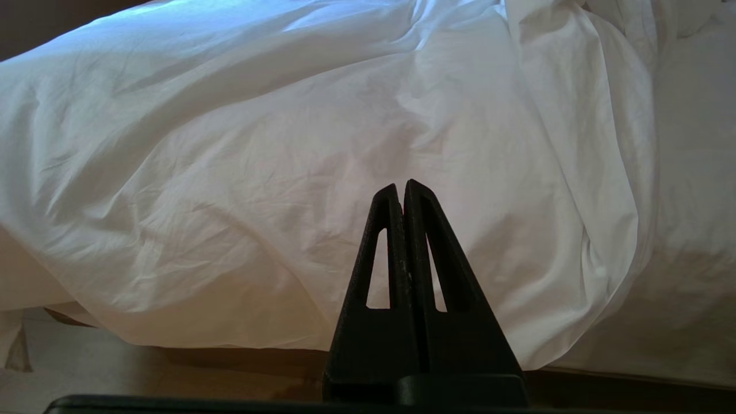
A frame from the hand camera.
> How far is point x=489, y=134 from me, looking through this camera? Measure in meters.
0.377
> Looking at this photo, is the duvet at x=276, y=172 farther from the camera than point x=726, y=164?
Nope
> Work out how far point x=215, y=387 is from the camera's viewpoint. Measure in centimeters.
76.8
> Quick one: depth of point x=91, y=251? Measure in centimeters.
36.4
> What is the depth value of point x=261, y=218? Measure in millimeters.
354
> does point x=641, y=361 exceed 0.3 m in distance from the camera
Yep
